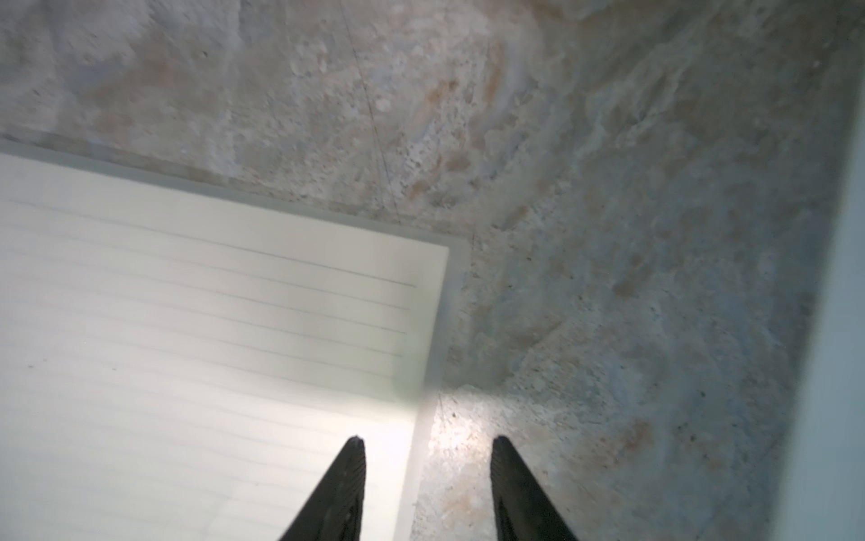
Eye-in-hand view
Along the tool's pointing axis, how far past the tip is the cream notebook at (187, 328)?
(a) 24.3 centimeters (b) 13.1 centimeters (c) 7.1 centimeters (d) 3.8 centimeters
d
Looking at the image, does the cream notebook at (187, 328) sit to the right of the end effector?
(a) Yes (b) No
b
